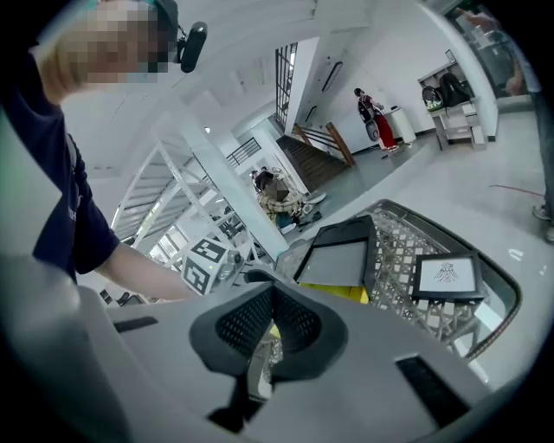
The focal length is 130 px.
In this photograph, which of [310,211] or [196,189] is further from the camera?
[310,211]

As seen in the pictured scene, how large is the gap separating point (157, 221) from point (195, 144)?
35.84 inches

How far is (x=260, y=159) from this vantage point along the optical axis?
624.7 cm

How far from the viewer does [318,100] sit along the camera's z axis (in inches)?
137.32

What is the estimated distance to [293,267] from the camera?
57.5cm

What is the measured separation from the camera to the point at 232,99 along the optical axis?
4.345 meters

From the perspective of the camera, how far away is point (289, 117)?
166.13 inches

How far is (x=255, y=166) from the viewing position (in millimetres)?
6320

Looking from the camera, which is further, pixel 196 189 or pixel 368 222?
pixel 196 189

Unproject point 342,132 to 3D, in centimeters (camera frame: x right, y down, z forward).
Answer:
(227.7, -294.2, 376.2)

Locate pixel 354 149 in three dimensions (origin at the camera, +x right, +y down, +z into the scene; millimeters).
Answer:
(2675, -2358, 3787)

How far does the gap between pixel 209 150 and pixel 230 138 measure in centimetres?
600.7

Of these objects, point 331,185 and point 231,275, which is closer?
point 231,275

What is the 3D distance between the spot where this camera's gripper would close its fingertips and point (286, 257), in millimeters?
576

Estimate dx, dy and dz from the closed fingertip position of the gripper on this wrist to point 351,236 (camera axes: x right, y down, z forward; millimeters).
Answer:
(231, 2, 248)

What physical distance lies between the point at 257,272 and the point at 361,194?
68.27 inches

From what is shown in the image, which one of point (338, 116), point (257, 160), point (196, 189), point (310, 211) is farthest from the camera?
point (257, 160)

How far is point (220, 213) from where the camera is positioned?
20.859 feet

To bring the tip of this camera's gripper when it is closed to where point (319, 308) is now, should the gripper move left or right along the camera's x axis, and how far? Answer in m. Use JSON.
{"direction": "right", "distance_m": 0.034}

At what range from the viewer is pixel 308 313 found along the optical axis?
2.75 inches

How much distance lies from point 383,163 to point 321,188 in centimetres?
137.7

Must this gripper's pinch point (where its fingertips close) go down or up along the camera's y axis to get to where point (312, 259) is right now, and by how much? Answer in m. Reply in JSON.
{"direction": "down", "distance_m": 0.081}

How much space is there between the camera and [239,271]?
9.12 inches

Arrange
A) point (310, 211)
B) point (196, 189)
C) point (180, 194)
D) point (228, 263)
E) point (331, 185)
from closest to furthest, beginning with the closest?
point (228, 263), point (180, 194), point (196, 189), point (310, 211), point (331, 185)

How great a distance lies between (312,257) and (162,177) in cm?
175.3

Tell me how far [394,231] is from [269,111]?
807.4cm

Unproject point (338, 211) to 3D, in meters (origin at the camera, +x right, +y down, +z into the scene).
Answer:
(0.766, -0.082, 1.532)
